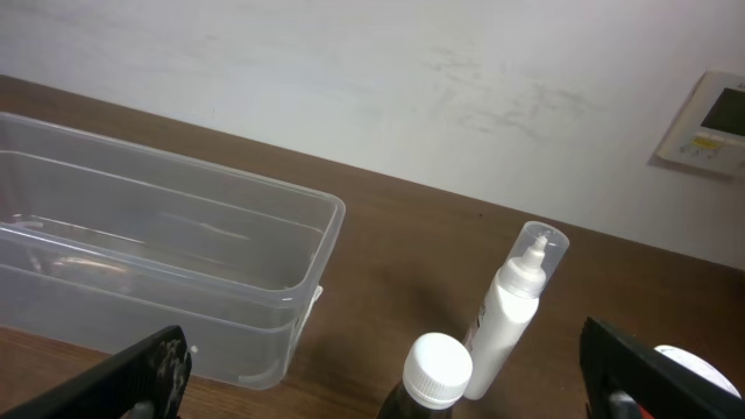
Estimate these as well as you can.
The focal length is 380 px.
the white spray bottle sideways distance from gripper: Right: 8.8 cm
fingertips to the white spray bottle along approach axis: 12.2 cm
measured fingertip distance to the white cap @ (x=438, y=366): 8.6 cm
